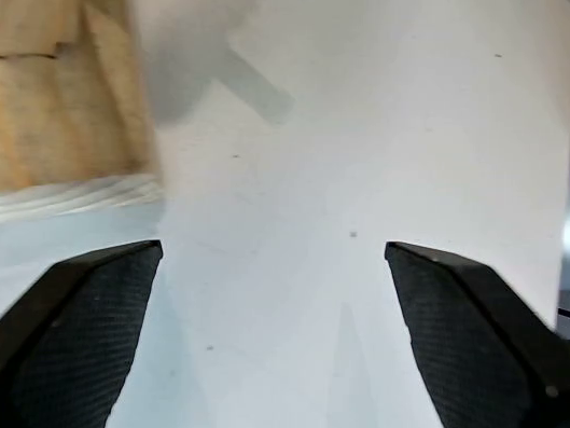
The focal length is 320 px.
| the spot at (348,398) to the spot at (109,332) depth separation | 6.0 cm. |
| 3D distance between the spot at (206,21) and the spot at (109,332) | 13.5 cm. |
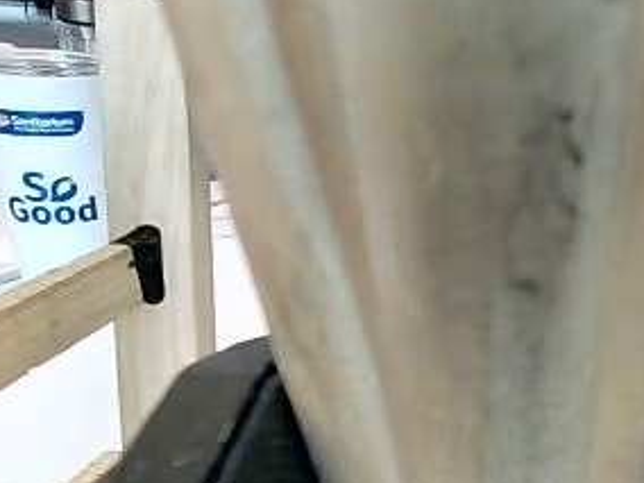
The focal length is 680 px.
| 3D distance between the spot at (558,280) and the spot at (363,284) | 1.8 cm. |
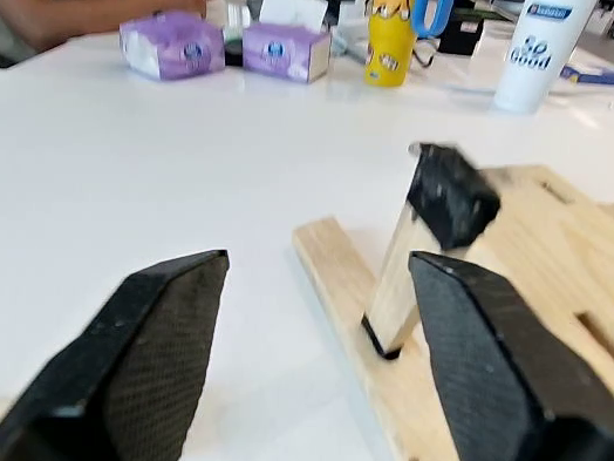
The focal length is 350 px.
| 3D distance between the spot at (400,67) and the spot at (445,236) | 54.0 cm. |
